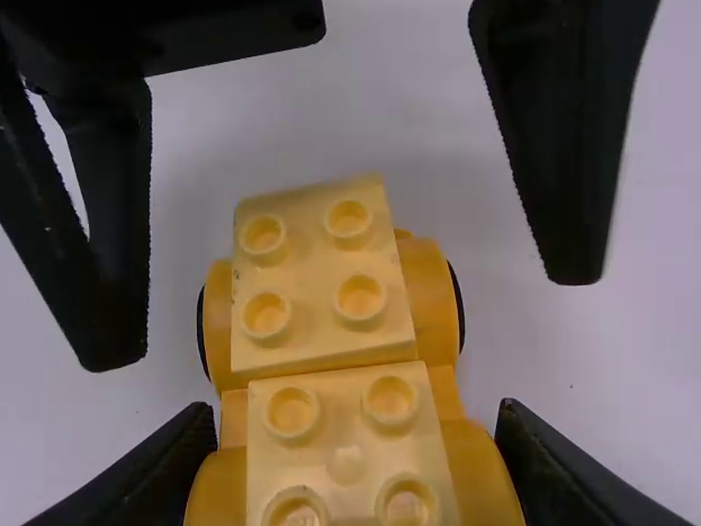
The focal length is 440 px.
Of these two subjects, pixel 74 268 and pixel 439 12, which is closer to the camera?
pixel 74 268

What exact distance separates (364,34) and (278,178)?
0.357 feet

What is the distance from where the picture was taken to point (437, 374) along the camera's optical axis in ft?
0.308

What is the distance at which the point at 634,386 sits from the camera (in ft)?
0.369

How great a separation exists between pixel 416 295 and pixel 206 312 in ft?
0.152

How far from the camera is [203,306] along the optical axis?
0.100 metres

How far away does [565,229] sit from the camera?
0.081m

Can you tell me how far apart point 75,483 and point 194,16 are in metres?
0.114

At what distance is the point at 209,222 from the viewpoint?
5.92 inches

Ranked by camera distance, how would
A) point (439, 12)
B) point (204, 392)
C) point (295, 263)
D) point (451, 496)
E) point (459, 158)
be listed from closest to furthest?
point (451, 496) → point (295, 263) → point (204, 392) → point (459, 158) → point (439, 12)

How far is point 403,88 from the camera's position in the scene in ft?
0.635

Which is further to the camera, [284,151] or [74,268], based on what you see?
[284,151]

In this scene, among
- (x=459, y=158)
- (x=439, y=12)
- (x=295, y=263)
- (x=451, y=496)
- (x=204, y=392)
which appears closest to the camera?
(x=451, y=496)

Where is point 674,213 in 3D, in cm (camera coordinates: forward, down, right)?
(14.7, -1.7, 10.9)

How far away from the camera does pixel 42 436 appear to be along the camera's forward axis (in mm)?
110

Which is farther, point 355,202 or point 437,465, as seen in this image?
point 355,202

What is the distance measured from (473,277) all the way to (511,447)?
0.058m

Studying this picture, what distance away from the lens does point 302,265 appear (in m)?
0.089

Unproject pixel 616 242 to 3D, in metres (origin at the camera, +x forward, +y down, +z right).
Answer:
(0.140, -0.006, 0.085)

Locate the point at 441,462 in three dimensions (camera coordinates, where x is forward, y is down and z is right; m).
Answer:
(0.068, 0.031, 0.014)

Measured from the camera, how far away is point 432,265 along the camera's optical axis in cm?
9.7

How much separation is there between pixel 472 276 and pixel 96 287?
100 mm

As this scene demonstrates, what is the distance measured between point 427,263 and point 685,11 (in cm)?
24.0
